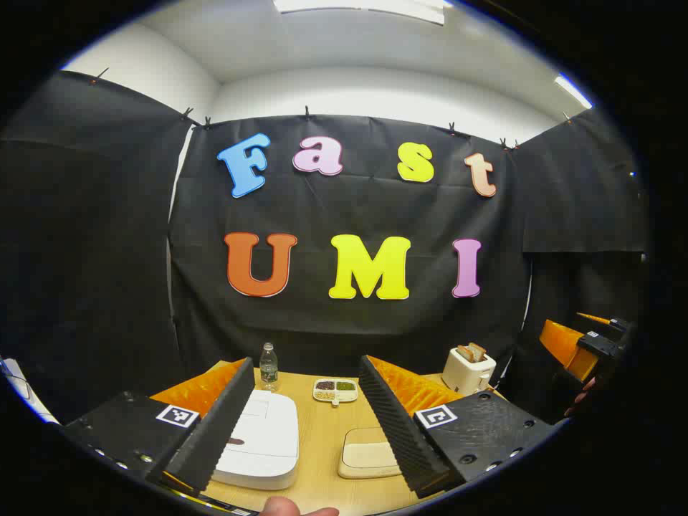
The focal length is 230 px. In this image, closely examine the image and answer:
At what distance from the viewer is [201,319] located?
847 millimetres

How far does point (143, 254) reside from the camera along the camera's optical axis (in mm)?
676

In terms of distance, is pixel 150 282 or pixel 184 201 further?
pixel 184 201

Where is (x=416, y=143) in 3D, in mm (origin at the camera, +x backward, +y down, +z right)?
(-981, -646, 383)

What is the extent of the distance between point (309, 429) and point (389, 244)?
827 mm

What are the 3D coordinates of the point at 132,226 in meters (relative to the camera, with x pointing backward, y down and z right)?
(-0.613, -0.150, -0.829)

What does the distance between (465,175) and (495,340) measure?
3.007 feet

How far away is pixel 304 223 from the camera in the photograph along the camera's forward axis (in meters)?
0.932

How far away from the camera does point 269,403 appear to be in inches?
15.08

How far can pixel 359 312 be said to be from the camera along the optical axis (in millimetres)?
932

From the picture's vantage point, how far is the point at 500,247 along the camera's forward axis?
0.922 meters

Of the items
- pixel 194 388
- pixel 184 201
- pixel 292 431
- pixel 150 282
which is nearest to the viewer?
pixel 194 388

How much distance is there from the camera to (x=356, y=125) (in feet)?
3.161

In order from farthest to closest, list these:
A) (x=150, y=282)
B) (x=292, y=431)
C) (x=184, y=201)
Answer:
(x=184, y=201), (x=150, y=282), (x=292, y=431)

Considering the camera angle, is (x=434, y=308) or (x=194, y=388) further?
(x=434, y=308)

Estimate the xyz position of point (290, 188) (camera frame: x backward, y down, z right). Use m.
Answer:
(-0.931, -0.345, -0.224)

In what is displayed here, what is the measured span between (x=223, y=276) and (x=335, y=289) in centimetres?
48.3

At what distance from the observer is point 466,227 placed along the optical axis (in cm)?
94.7

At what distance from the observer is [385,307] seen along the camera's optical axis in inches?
36.80

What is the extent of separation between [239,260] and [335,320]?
19.63 inches

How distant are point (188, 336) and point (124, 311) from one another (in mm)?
352

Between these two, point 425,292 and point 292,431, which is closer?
point 292,431

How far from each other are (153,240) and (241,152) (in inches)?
24.33
